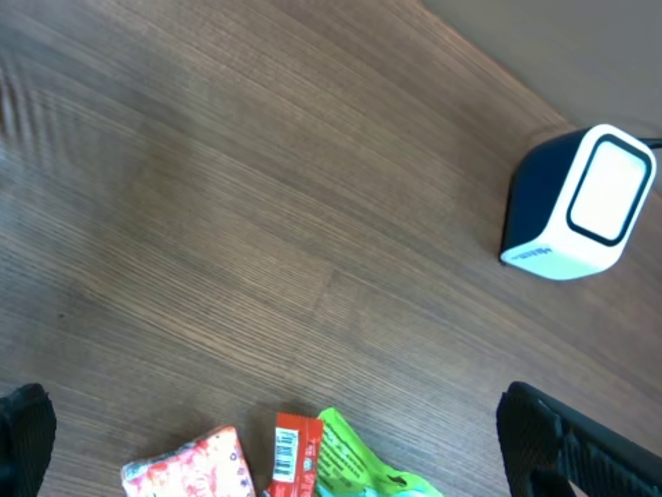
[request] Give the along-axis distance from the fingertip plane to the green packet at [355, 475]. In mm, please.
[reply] 146
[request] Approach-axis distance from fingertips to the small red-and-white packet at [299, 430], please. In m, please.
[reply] 0.153
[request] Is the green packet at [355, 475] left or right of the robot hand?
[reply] right
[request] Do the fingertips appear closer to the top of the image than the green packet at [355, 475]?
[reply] yes
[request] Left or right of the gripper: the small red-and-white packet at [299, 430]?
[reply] right
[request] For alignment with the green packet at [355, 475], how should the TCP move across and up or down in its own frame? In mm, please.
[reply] 56 right / 215 down
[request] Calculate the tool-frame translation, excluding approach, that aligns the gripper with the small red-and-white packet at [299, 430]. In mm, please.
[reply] 16 right / 176 down
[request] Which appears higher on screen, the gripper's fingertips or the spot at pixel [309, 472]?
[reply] the gripper's fingertips
